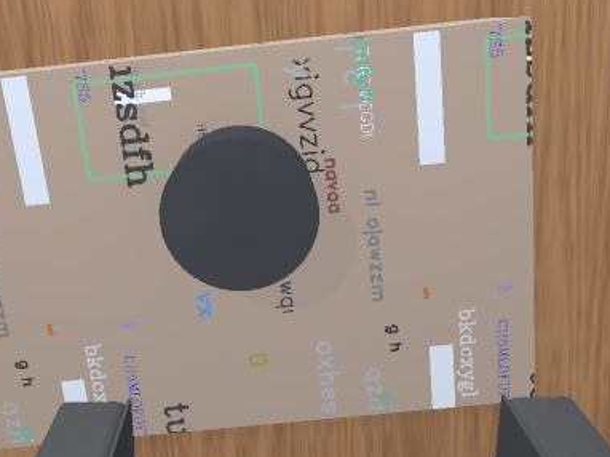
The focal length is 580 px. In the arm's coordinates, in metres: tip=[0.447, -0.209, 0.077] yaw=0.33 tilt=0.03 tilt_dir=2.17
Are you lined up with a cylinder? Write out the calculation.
Cylinder: at (240, 210)
Going straight down, the gripper lands at: (290, 255)
Offset right in the image ≈ -0.015 m
Offset up in the image ≈ 0.023 m
Image right, in the arm's axes = (cos(yaw), sin(yaw)) = (cos(0.33), sin(0.33)) = (0.946, 0.324)
Image up, in the arm's axes = (-sin(yaw), cos(yaw)) = (-0.324, 0.946)
Move = offset right × image right + offset up × image up = -0.015 × (0.946, 0.324) + 0.023 × (-0.324, 0.946) = (-0.022, 0.017) m
New position = tip + move = (0.447, -0.209) + (-0.022, 0.017) = (0.425, -0.192) m
Distance to move = √((-0.022)² + 0.017²) = 0.028 m
Lined up (within 0.02 m)? 0.028 ≥ 0.02, so no
